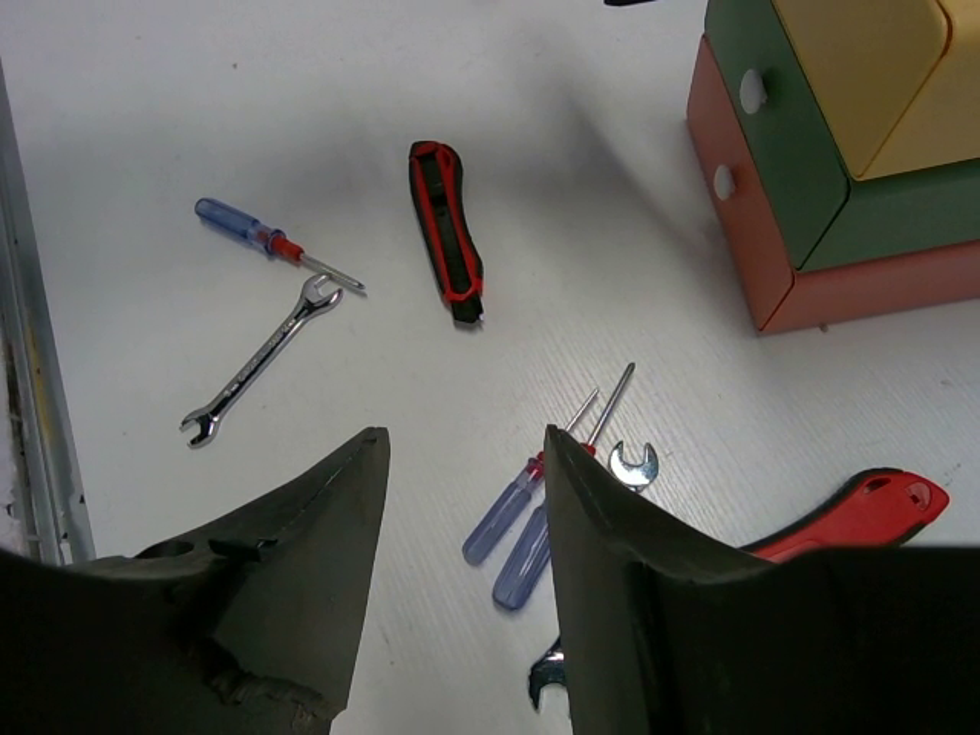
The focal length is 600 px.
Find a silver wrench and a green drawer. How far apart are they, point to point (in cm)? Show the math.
Silver wrench: pixel (311, 305), depth ~ 42.8 cm
Green drawer: pixel (838, 221), depth ~ 26.2 cm
Offset across the image ~ 28.1 cm
Depth offset = 42.8 - 26.2 = 16.6 cm
Distance = sqrt(offset across the image**2 + depth offset**2) = sqrt(28.1**2 + 16.6**2) = 32.6 cm
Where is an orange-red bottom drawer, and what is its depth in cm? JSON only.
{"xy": [787, 299], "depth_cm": 33.0}
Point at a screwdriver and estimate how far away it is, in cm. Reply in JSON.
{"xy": [216, 213], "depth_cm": 45.6}
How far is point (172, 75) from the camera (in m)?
0.541
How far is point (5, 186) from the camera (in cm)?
51.8
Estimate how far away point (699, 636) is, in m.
0.049
